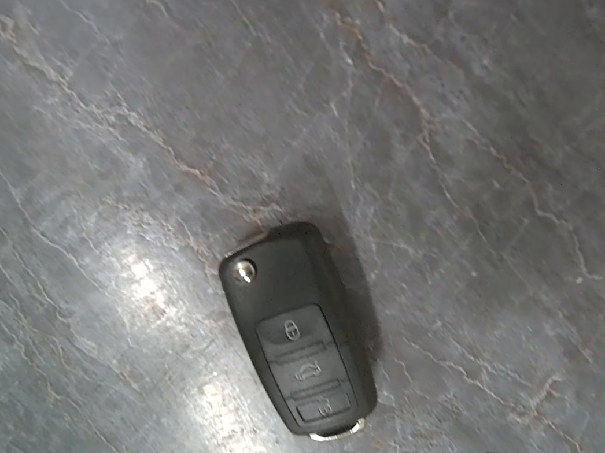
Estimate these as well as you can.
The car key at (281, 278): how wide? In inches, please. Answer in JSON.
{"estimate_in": 1.3}
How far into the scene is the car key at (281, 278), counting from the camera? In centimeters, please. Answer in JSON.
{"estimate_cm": 11.1}
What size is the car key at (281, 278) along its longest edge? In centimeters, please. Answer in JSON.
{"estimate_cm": 6.7}
